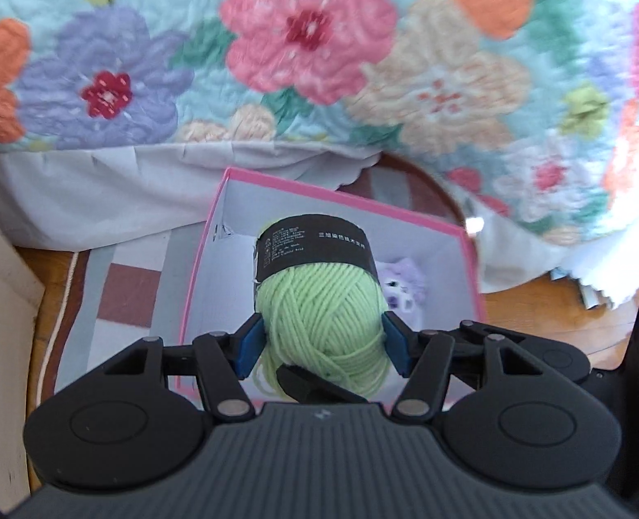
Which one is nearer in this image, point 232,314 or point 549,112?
point 549,112

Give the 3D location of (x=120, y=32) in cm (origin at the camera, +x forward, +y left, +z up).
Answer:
(14.5, 15.2, 17.0)

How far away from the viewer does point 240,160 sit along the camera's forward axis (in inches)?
12.12

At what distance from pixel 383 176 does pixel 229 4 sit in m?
0.296

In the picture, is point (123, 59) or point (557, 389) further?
point (123, 59)

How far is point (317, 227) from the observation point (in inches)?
5.77

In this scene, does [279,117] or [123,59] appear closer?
[123,59]

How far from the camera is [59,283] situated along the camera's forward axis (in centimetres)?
25.5

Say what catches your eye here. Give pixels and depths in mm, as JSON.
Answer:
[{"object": "floral quilt", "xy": [302, 73], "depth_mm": 250}, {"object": "checked rug", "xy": [126, 298], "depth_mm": 282}, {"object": "open pink box", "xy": [468, 258], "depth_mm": 328}]

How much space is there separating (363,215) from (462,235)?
0.128 metres

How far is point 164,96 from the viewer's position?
21.9 cm

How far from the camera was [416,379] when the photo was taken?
0.072 metres

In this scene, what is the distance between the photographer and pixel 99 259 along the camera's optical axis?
11.33 inches

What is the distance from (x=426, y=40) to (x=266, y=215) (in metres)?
0.239

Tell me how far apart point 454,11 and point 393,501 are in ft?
0.864

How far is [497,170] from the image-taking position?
280 millimetres

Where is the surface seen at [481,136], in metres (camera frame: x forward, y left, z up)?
(0.249, -0.157, 0.118)

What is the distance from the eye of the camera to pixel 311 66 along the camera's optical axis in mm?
243
